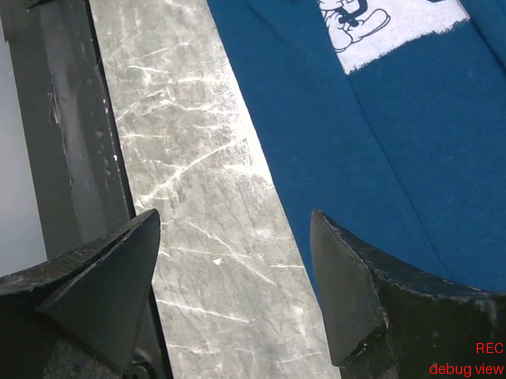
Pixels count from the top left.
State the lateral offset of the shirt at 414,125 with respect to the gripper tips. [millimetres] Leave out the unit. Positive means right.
127
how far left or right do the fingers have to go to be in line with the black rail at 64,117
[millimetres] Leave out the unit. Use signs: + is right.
-195
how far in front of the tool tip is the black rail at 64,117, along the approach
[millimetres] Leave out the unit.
207
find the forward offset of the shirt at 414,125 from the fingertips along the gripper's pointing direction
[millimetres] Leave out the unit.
108
